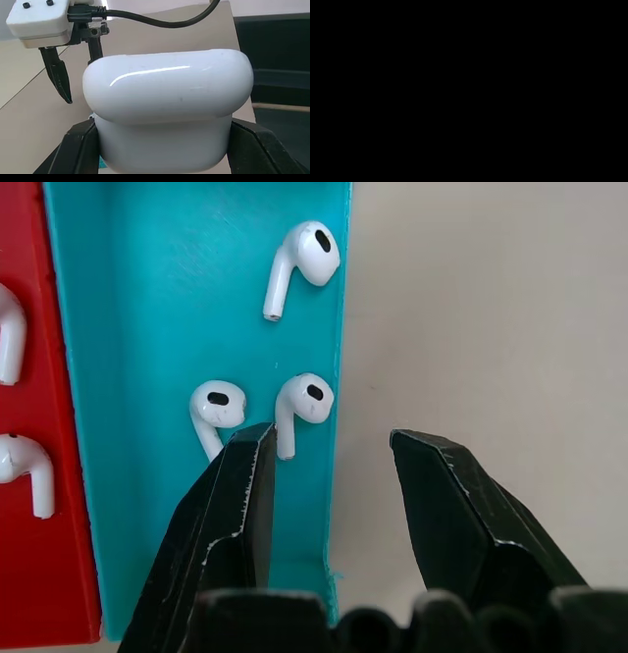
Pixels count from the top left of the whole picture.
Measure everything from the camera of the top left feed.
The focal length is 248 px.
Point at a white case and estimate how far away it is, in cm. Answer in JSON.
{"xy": [168, 109], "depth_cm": 7.1}
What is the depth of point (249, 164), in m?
0.08
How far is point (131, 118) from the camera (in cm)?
7.3
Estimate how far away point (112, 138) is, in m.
0.09
